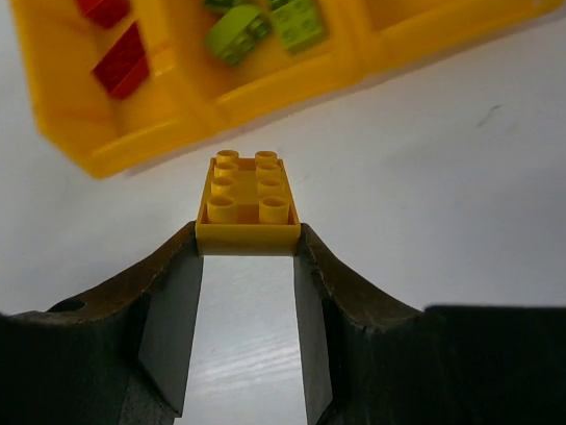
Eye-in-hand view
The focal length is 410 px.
(1) I'd like to know the width of the lime green brick at x=237, y=33. Answer in m. Round it.
Solution: 0.03 m.
(2) What's the end-to-end length of the lime green brick at x=237, y=33? Answer in m. Round it.
Solution: 0.05 m.
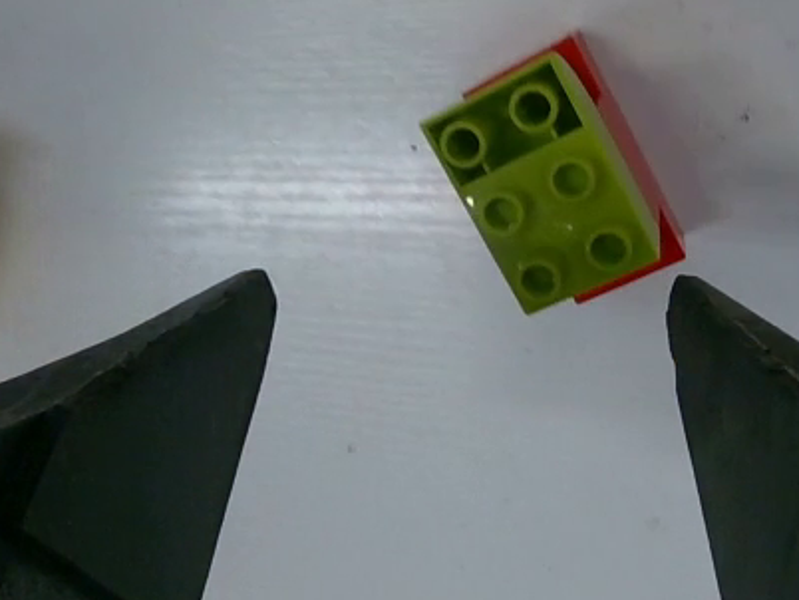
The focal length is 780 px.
(3) I'd like to know the width of the lime green lego at x=529, y=157. Answer in m. Round it.
Solution: 0.03 m.
(4) What's the end-to-end length of the lime green lego at x=529, y=157? Answer in m. Round it.
Solution: 0.05 m.
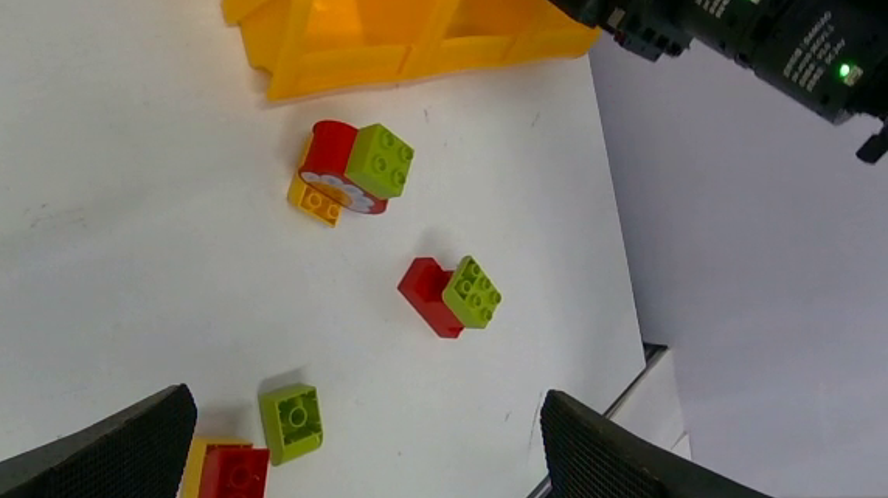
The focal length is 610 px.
(5) I'd like to know the width of the lego at x=289, y=410. Answer in m. Round it.
Solution: 0.04 m.
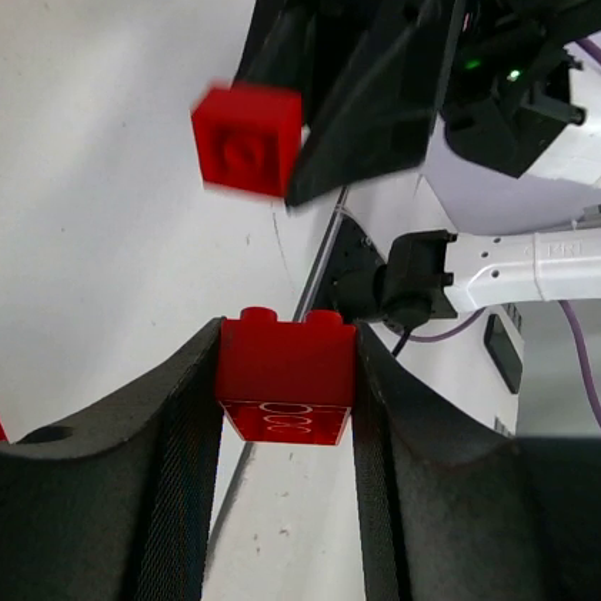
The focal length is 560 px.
(6) I'd like to know the width of the small red plastic brick at x=247, y=126. Answer in m. Round it.
Solution: 0.04 m.
